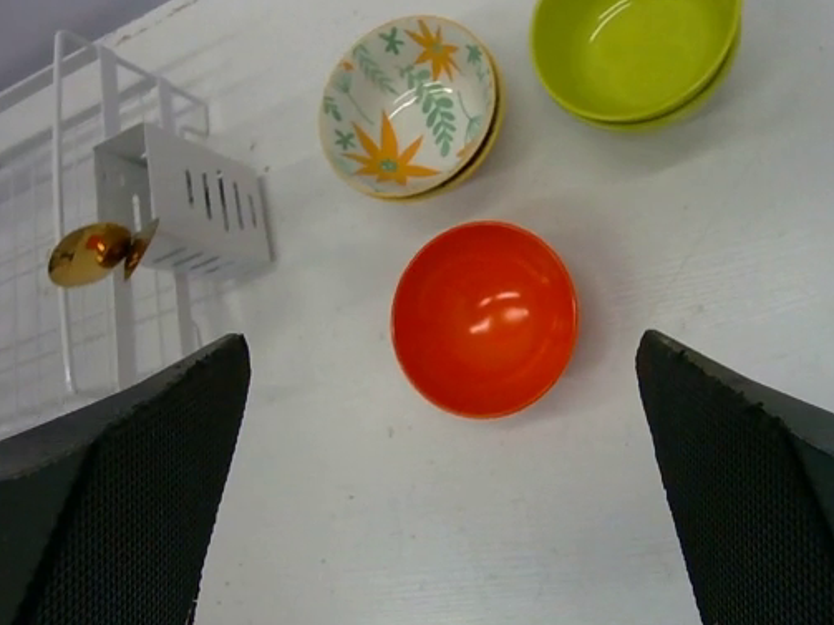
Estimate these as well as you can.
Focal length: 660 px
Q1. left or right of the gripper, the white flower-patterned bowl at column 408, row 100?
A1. Left

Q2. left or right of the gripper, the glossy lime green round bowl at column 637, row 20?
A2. Right

